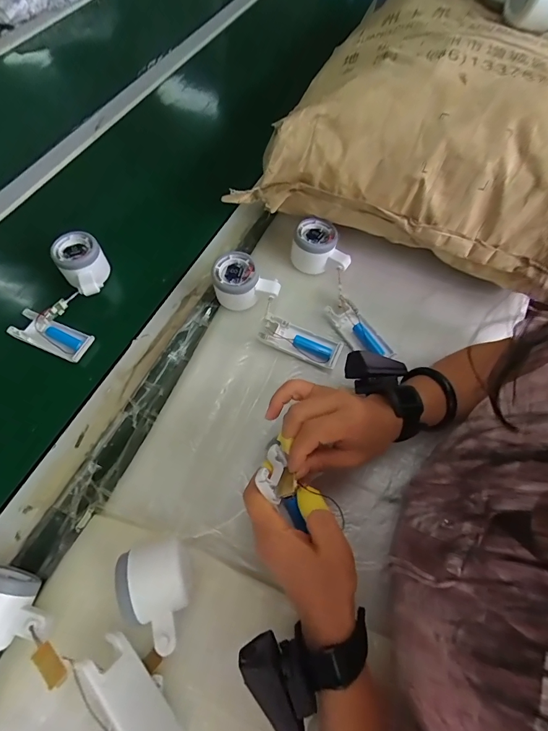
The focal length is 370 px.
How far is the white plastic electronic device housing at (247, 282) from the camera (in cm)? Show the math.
Opposite edges: (221, 305), (277, 280)
Actual span ≈ 7.9 cm
Span in the image = √((277 - 221)² + (305 - 280)²) = 61 px
Distance = focal length × actual span / span in the image = 370 × 7.9 / 61 = 47.9 cm
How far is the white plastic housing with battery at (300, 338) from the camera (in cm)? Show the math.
Opposite edges: (260, 327), (337, 358)
Actual span ≈ 10.5 cm
Span in the image = √((337 - 260)² + (358 - 327)²) = 83 px
Distance = focal length × actual span / span in the image = 370 × 10.5 / 83 = 46.8 cm
